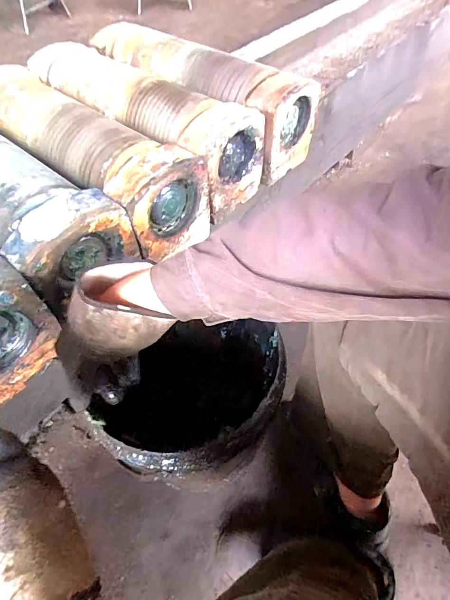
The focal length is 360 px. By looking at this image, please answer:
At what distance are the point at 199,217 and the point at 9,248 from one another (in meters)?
0.301

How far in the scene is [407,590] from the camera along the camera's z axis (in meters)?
0.612

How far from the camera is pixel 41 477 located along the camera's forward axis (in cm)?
22.2

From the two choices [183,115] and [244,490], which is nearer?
[183,115]

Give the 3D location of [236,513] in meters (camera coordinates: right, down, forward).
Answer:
(0.023, 0.413, 0.697)

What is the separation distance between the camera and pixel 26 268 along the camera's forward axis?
44.2cm

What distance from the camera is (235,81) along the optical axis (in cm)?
71.6

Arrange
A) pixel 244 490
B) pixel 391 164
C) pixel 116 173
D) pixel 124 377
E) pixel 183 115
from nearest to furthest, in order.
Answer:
pixel 124 377 → pixel 116 173 → pixel 183 115 → pixel 244 490 → pixel 391 164

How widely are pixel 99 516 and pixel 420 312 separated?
2.272 feet

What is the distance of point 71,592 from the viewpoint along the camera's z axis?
0.613ft

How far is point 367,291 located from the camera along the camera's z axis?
312 millimetres

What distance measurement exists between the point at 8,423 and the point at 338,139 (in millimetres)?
1256

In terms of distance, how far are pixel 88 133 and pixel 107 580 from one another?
0.764m

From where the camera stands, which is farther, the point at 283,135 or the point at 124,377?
the point at 283,135

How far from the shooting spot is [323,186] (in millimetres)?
1306

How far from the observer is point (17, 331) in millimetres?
485

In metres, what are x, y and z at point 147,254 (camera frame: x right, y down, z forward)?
(-0.126, -0.074, 0.586)

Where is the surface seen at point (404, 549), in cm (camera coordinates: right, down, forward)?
(32.0, 44.6, 64.2)

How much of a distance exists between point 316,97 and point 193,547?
3.032 feet

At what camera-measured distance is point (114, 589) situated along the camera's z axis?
62.7 cm

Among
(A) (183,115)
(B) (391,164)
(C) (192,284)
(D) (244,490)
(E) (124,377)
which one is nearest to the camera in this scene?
(C) (192,284)

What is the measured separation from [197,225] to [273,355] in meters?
0.266

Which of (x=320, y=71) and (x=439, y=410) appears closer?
(x=439, y=410)
